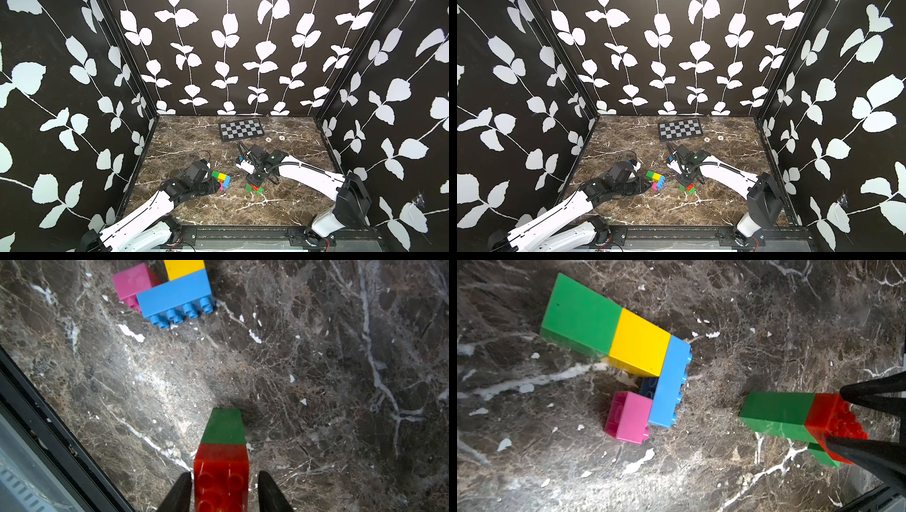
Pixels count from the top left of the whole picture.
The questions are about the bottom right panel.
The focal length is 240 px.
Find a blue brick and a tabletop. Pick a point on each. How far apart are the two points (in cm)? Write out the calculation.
Blue brick: at (670, 384), depth ≈ 18.1 cm
Tabletop: at (504, 499), depth ≈ 15.5 cm
Offset in the image plane ≈ 12.8 cm
Depth offset = 18.1 − 15.5 = 2.6 cm
Straight-line distance = √(offset in the image plane² + depth offset²) = √(12.8² + 2.6²) = 13.1 cm
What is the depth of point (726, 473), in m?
0.261
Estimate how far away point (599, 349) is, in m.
0.151
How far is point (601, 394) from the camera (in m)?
0.184
